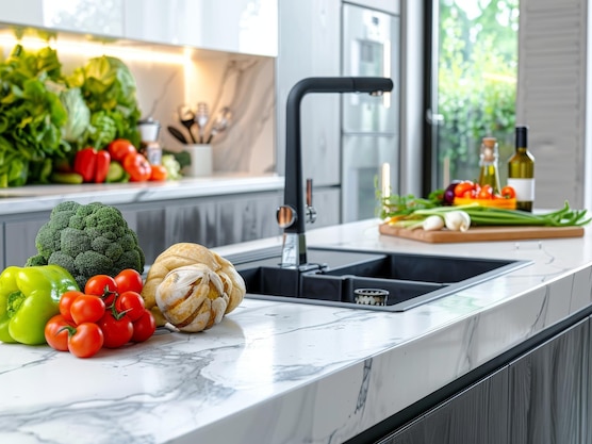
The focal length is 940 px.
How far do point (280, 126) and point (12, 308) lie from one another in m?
3.72

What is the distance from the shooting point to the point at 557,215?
266 cm

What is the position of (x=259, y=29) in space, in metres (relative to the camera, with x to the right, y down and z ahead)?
(-0.18, -0.95, 4.65)

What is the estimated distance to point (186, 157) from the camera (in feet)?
15.8

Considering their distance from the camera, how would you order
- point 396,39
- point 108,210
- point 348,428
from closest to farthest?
point 348,428, point 108,210, point 396,39

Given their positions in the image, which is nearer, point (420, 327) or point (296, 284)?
point (420, 327)

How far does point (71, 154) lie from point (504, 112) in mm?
2791

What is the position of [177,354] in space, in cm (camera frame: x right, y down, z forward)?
(-15, 16, 116)

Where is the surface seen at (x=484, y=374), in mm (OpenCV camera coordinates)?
(306, 246, 1520)

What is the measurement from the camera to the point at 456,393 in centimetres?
141

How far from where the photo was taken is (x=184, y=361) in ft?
3.67

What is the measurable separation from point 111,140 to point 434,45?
8.22 ft

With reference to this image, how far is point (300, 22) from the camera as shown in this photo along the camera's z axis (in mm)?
4879

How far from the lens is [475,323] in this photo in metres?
1.41

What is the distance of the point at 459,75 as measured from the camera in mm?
5920

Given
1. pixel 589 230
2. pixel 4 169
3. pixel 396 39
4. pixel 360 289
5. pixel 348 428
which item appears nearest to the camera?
pixel 348 428

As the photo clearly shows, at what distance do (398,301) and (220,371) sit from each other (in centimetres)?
83

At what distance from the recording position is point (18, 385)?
1.00 m

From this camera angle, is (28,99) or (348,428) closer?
(348,428)

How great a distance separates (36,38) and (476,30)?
289cm

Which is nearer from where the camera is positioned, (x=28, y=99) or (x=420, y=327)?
(x=420, y=327)

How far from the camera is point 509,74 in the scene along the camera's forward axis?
571 centimetres

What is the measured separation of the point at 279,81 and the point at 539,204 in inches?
65.4
